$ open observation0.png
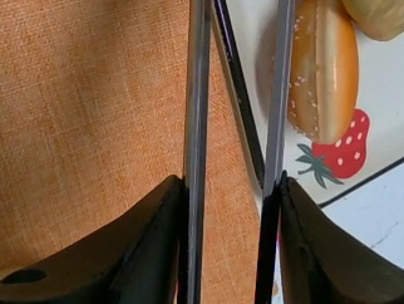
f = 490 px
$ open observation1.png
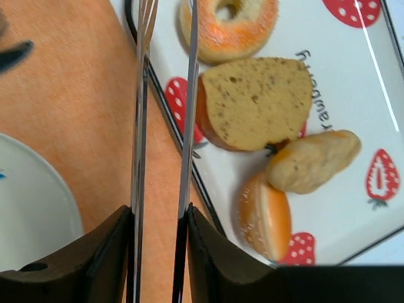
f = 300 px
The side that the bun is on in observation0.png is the right.
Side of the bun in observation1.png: right.
